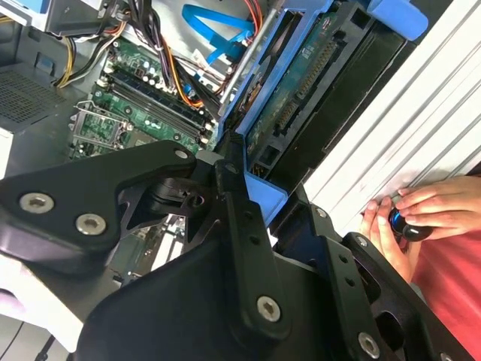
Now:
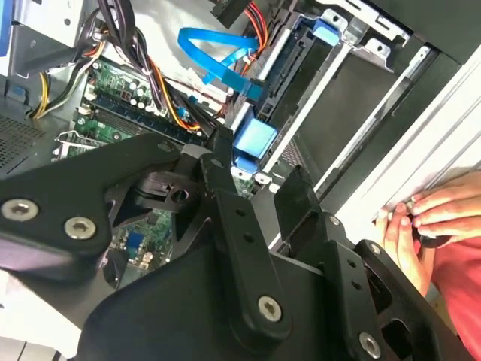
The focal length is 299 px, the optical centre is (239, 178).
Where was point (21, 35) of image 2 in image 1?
[58, 0]
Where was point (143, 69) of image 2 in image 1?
[156, 46]
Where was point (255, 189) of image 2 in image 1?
hidden
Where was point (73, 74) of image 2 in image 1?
[95, 50]
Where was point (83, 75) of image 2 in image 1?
[104, 52]
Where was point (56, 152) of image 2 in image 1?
[74, 118]
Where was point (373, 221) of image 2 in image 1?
[362, 213]
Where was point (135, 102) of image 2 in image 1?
[147, 79]
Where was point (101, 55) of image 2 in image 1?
[121, 35]
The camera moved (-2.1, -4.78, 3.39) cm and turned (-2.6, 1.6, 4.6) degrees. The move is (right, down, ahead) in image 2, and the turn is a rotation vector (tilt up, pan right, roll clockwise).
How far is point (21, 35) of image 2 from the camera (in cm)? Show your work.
In image 1: (58, 0)
Lens distortion: small
Without the rotation = (58, 0) rotated by (2.6, -1.6, -4.6) degrees = (26, -6)
Shift in y = -6 - 35 = -41 px
Pixels from centre = -6 - 178 = -184 px
Depth = (focal length * move down - pixels from centre * move ahead) / shift = (299 * (-4.78) - (-184) * 3.39) / (-41) = (-1429.22 - (-623.76)) / (-41) = -805.46 / (-41) = 19.6 cm
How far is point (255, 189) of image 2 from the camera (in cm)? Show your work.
In image 1: hidden, so can't triangulate
Depth ~ 40.5 cm
